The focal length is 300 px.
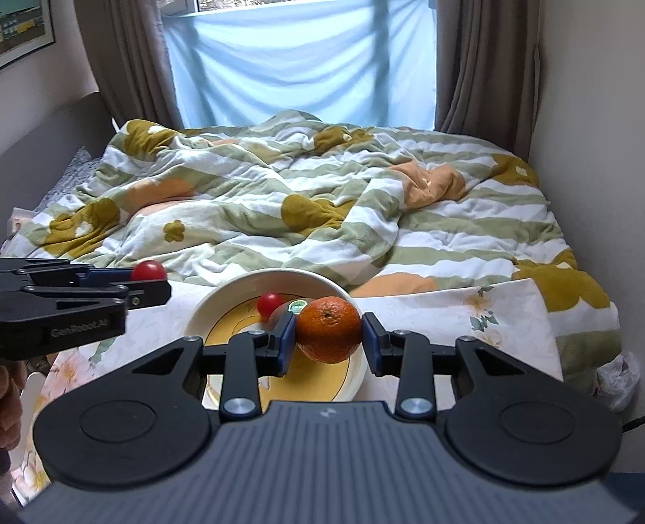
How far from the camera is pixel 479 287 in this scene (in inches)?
13.02

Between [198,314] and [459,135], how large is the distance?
3.770 feet

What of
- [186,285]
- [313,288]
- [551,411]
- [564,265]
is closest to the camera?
[551,411]

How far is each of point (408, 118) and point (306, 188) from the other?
0.779 metres

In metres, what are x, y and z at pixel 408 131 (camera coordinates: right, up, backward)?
(0.316, 0.447, -1.067)

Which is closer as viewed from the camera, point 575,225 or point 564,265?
point 564,265

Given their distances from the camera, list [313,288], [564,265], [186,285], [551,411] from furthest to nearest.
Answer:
[564,265] → [186,285] → [313,288] → [551,411]

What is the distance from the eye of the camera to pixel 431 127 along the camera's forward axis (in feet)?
4.296

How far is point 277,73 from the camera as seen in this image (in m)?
1.213

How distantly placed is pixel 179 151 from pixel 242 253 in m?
0.453

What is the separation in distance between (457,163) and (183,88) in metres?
1.328

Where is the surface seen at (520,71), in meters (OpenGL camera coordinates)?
(0.777, 0.705, -0.861)

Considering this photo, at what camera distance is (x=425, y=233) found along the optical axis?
2.261 ft

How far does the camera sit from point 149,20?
0.850 m

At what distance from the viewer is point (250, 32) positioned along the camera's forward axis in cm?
107.7

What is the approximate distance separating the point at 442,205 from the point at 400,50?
2.698 feet

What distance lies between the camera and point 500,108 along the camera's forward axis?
3.311ft

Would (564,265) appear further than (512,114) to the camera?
No

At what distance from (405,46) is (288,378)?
1332 mm

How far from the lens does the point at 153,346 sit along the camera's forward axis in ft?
0.997

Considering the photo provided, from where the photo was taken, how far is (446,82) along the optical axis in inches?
40.53

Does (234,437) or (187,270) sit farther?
(187,270)

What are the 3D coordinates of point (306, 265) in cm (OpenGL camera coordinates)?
(-3.5, -3.2, -55.3)
